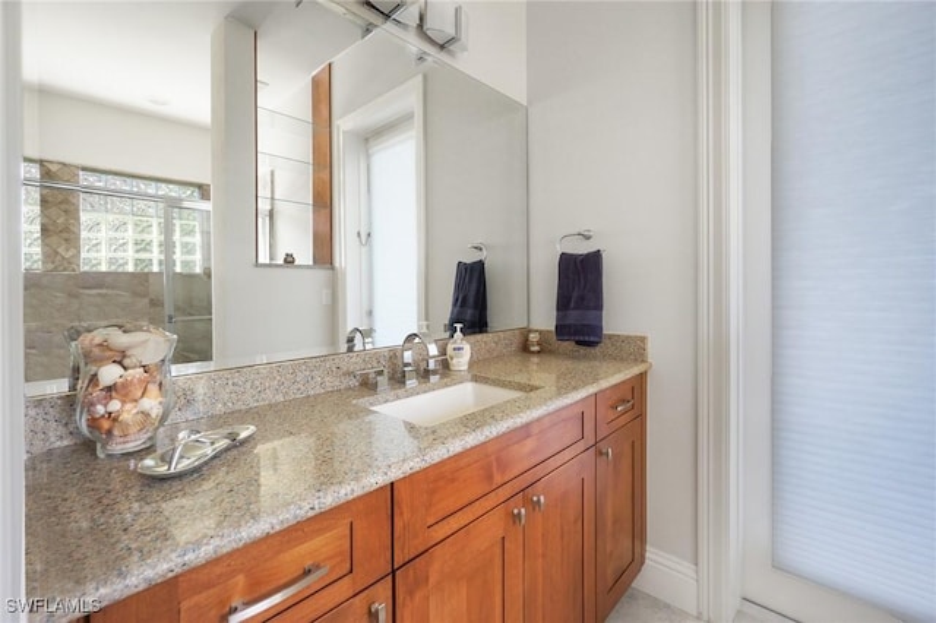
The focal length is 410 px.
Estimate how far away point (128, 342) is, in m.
0.71
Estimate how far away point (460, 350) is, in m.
1.47
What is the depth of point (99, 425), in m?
0.70
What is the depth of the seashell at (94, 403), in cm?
69.1
